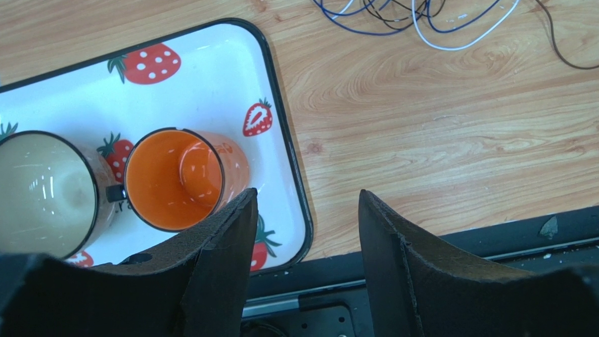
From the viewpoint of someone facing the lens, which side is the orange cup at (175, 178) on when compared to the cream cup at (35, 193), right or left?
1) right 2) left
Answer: 2
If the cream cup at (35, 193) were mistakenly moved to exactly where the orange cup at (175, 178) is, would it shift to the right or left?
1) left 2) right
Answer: 2
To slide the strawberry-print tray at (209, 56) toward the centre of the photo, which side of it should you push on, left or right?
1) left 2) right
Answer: 1
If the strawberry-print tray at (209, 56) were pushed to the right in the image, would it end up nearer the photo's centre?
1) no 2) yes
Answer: 2
